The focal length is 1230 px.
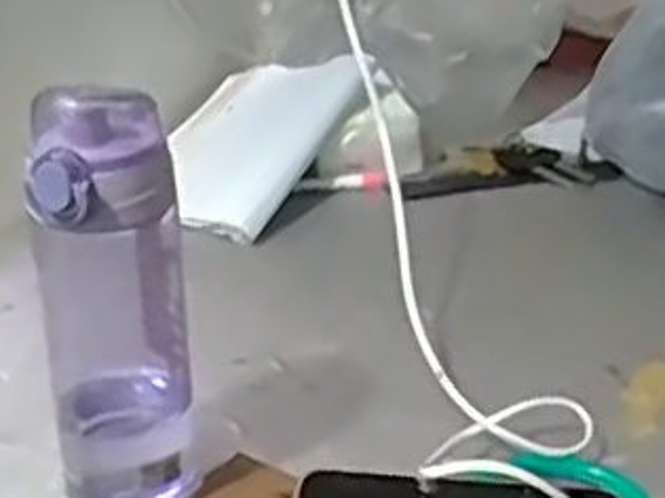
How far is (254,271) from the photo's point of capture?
33.41 inches

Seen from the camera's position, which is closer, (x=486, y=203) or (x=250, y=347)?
(x=250, y=347)

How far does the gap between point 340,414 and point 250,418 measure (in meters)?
0.052

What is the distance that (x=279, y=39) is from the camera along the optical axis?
109.7 cm

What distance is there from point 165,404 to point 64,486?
67 mm

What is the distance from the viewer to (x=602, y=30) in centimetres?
115.4

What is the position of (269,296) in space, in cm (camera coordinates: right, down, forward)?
(-4.2, 3.2, 81.8)

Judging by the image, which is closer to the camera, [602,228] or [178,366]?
[178,366]

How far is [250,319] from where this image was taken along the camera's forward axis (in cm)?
79.0

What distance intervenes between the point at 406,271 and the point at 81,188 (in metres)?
0.283

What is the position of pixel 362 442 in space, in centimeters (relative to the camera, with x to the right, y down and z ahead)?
(1.6, 10.5, 67.1)

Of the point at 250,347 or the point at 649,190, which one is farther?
the point at 649,190

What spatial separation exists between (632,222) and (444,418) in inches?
12.85

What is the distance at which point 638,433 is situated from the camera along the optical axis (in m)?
0.690

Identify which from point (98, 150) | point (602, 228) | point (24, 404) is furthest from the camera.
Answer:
point (602, 228)

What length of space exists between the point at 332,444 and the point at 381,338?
0.308 feet

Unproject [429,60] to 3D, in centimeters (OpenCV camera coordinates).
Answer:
(8.5, -16.5, 107.6)

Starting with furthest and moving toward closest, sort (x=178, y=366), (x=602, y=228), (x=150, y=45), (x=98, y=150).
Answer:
(x=150, y=45)
(x=602, y=228)
(x=178, y=366)
(x=98, y=150)

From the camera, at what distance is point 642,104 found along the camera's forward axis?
2.871ft

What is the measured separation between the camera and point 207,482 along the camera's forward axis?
65.4 centimetres

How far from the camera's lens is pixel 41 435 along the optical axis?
680mm

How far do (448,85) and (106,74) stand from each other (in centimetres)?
29.2

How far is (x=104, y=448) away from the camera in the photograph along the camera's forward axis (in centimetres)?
60.9
